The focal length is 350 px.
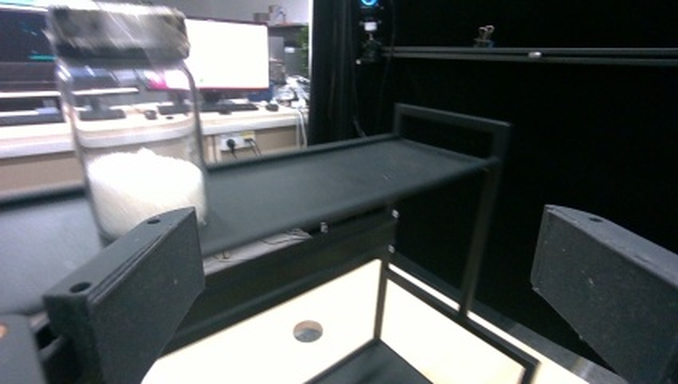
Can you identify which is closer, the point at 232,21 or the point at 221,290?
the point at 221,290

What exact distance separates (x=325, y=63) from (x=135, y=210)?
1253mm

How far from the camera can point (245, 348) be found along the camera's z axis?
1.664 ft

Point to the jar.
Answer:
(136,136)

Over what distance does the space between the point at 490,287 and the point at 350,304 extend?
67.6 cm

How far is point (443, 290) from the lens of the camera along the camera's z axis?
2.147ft

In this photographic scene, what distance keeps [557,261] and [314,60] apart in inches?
53.15

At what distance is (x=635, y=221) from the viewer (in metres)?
0.779

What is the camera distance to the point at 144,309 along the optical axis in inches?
2.64

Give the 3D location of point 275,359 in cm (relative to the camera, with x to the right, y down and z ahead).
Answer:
(-8.9, 23.5, 48.9)

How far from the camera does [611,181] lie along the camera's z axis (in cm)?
80.3

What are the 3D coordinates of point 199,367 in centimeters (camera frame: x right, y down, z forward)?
(-19.2, 24.0, 47.5)

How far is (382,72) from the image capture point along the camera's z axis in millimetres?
1302

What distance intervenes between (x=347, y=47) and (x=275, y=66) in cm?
87.4

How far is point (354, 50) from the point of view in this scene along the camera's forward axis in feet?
4.298

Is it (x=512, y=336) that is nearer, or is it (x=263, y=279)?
(x=263, y=279)

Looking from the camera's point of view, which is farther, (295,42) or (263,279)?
(295,42)

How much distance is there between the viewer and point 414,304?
1.978 feet
